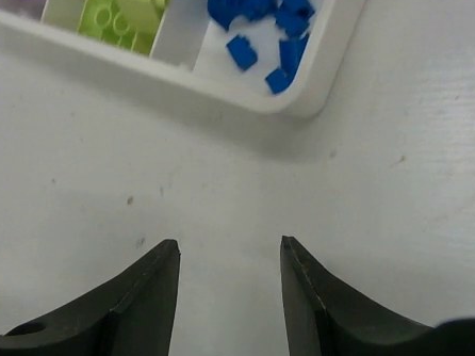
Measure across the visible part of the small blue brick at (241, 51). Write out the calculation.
True size: about 1.8 cm
Edges: (233, 37), (251, 66)
Size in pixels = sqrt((251 - 233)^2 + (66 - 37)^2) = 34 px
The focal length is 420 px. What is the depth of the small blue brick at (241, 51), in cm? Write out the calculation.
Depth = focal length * true size / size in pixels = 420 * 1.8 / 34 = 22.2 cm
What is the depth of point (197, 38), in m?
0.232
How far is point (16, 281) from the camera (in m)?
0.306
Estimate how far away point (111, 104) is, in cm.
27.3
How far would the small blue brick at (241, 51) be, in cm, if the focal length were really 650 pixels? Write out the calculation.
Depth = focal length * true size / size in pixels = 650 * 1.8 / 34 = 34.4 cm
